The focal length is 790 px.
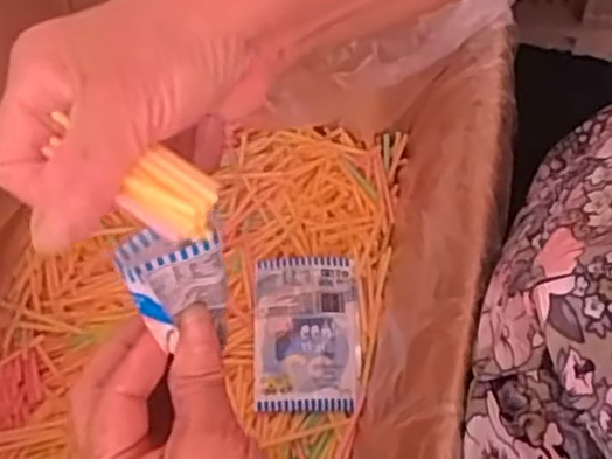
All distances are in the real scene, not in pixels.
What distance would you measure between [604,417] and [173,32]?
7.40 inches

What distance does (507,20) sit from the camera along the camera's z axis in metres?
0.424

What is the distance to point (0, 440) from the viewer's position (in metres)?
0.504

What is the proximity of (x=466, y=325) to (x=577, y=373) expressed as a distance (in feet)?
0.352

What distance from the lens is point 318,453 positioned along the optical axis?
500 mm

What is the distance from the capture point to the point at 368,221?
55.9 cm

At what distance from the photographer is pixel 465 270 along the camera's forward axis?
14.34 inches

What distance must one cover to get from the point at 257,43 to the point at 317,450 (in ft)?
0.977

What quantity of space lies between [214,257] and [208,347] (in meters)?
0.040

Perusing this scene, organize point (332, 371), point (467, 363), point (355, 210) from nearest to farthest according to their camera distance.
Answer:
point (467, 363), point (332, 371), point (355, 210)

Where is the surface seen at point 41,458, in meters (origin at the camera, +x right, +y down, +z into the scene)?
(-0.167, 0.145, 0.506)

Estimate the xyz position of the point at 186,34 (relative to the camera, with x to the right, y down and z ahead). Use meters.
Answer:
(-0.040, -0.066, 0.274)

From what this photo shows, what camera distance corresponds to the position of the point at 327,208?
0.568 m

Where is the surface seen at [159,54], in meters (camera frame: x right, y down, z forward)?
(-0.049, -0.059, 0.273)

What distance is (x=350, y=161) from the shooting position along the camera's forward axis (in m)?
0.578

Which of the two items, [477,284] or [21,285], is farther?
[21,285]

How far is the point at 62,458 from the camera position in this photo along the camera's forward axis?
506 mm

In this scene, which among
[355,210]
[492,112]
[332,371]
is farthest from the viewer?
[355,210]

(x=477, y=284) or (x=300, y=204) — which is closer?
(x=477, y=284)

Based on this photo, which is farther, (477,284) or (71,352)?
(71,352)

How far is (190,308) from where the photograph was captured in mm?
313

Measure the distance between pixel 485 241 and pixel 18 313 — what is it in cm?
32.7
